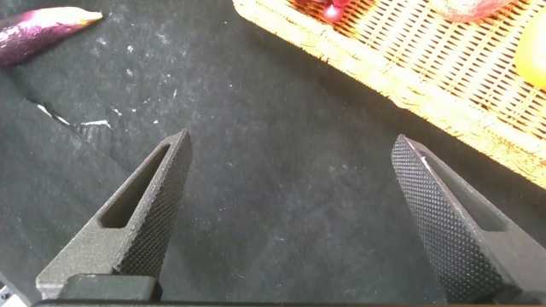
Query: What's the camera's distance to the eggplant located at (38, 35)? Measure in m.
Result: From the viewpoint of this photo, the eggplant located at (38, 35) is 0.342 m away.
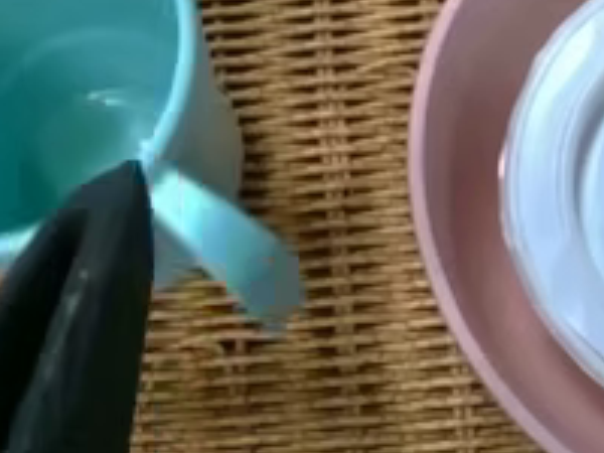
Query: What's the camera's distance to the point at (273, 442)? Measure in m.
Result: From the viewpoint of this photo, the point at (273, 442) is 0.251 m away.
